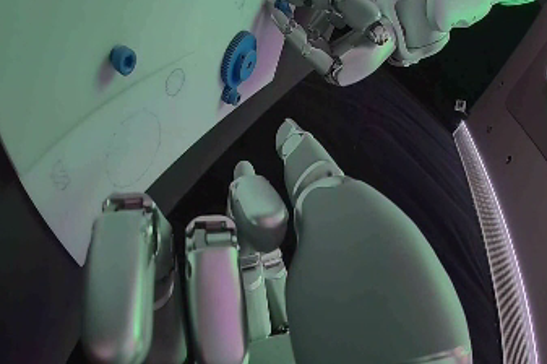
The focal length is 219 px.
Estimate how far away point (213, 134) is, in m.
0.310
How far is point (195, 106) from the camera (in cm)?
22.2
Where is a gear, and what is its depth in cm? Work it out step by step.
Pixel: (237, 62)
Edge pixels: (226, 86), (252, 34)
Apparent size = sqrt((252 - 226)**2 + (86 - 34)**2) = 58 px
Physical size ~ 6.2 cm
Depth = focal length * physical size / apparent size = 219 * 6.2 / 58 = 23.4 cm
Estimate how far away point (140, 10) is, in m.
0.098
